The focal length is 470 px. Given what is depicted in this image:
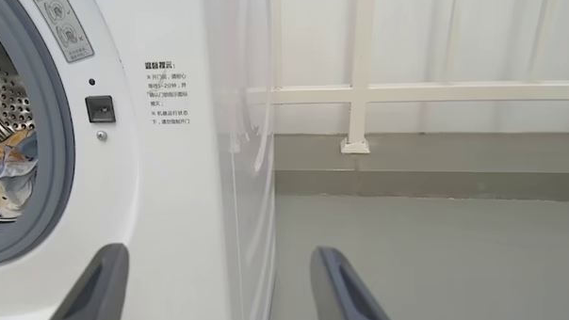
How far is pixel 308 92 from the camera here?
1115mm

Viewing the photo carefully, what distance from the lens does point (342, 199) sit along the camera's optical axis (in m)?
1.171

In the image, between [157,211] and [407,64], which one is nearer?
[157,211]

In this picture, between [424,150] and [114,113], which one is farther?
[424,150]

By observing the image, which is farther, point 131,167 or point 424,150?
point 424,150

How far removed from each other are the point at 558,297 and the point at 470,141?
1.694 ft

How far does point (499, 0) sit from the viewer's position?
1099mm

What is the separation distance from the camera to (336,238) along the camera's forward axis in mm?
1006

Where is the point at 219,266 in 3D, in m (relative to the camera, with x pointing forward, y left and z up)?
(0.378, 0.053, -0.090)

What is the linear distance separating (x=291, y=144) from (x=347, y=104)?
0.547 ft

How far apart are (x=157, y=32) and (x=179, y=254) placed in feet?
0.592

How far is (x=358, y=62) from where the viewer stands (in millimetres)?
1099

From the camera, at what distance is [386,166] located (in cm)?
115.9

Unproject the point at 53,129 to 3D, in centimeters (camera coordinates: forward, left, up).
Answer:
(34.9, 18.6, 2.5)

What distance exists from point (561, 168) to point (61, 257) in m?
1.113

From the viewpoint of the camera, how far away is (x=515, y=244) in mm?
1003

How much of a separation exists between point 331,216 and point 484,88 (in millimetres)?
454

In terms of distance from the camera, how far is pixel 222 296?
39.1 cm

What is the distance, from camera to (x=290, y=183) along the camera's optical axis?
1.133m

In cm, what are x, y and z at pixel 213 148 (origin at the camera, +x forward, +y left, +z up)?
(33.8, 5.2, 0.8)

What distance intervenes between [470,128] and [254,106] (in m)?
0.915
